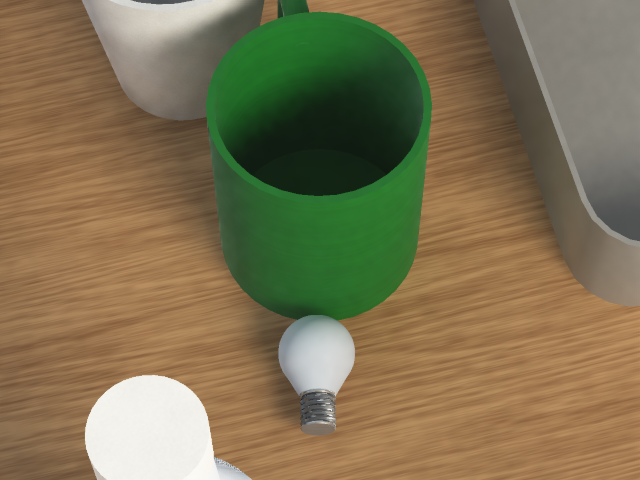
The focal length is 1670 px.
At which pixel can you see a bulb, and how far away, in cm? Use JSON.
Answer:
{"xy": [317, 368], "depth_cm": 63.3}

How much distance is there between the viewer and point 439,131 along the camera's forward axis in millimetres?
712

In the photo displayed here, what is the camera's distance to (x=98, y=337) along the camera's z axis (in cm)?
66.8

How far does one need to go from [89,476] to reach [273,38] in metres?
0.181

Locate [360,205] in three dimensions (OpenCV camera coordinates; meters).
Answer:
(0.014, -0.012, 0.591)

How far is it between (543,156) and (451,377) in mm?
99

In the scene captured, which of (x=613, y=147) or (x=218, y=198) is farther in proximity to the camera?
(x=613, y=147)

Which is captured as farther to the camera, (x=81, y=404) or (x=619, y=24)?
(x=619, y=24)

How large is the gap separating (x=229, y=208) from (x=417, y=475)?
0.412ft

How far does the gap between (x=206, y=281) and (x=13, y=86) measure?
0.420 ft

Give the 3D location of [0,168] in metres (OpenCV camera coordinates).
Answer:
(-0.135, -0.030, 0.704)

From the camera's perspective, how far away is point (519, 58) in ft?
2.249

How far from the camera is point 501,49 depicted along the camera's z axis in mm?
712

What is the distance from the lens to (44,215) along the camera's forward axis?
69.4cm

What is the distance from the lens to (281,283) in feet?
2.118

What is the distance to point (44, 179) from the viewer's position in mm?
702

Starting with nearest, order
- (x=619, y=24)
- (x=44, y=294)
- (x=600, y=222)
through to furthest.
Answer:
(x=600, y=222), (x=44, y=294), (x=619, y=24)

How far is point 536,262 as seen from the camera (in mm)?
683
